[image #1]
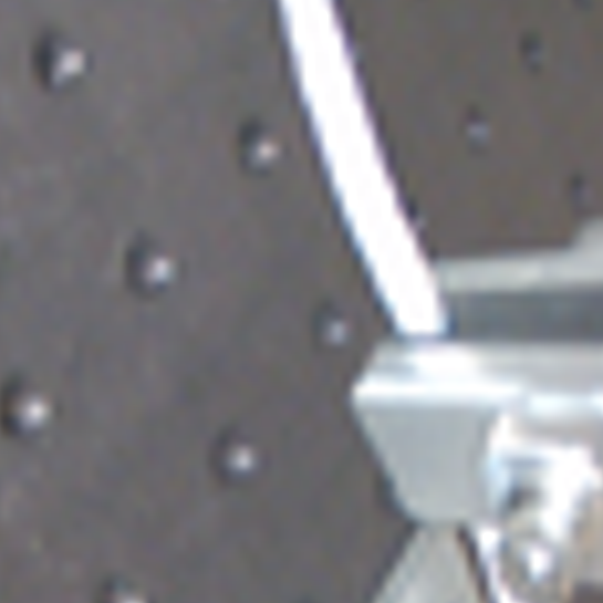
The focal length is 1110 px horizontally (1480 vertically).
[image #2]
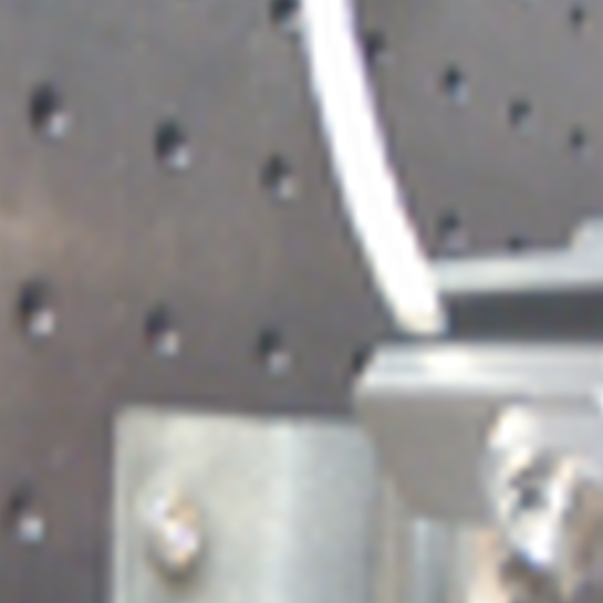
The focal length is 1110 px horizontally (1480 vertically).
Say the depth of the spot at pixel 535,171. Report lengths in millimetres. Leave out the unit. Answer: 256
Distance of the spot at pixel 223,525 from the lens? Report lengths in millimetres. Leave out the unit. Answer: 187
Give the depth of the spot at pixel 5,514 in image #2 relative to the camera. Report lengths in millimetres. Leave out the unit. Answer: 165
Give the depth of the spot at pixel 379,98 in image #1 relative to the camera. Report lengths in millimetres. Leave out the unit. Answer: 180
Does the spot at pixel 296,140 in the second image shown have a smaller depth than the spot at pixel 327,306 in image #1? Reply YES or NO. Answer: NO
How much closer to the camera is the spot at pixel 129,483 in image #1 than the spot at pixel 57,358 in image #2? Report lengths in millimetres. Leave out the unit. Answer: 28
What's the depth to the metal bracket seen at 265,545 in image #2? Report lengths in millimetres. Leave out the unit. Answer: 194
